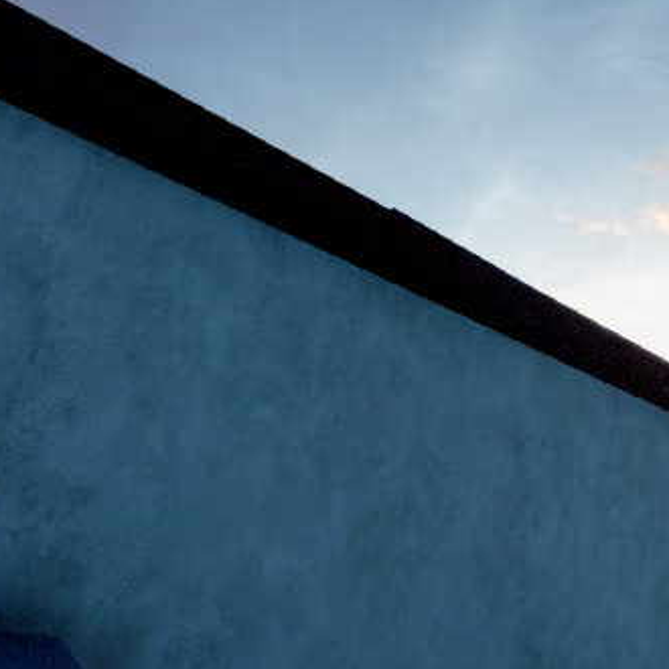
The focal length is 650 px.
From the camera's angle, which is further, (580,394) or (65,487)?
(580,394)

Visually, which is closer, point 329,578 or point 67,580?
point 67,580

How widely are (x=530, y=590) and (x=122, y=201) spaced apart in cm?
280

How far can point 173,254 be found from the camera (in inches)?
86.7

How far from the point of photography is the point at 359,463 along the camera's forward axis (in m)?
2.82

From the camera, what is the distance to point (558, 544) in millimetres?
3728

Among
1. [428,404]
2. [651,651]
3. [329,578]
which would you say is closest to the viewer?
[329,578]

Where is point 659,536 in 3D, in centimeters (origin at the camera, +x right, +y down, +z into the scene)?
(193, 116, 440)

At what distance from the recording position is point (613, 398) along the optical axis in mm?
4026

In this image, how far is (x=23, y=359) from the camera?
75.5 inches

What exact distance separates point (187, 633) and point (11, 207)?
5.09 feet

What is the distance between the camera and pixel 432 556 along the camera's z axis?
3.12 m

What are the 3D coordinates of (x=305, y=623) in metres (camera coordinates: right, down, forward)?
(-0.13, 1.08, 2.69)

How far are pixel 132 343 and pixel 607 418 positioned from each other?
2.91m

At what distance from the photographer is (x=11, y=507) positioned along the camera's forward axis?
1.94m

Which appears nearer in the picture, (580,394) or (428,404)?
(428,404)

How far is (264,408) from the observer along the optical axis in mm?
2494

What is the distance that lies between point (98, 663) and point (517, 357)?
2303 millimetres

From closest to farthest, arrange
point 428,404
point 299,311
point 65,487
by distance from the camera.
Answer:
point 65,487 < point 299,311 < point 428,404

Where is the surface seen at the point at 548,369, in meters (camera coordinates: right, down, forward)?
(1.10, 0.15, 3.62)

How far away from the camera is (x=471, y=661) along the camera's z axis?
3322mm

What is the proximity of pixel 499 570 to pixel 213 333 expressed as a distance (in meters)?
1.97

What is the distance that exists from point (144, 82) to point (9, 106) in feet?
1.43
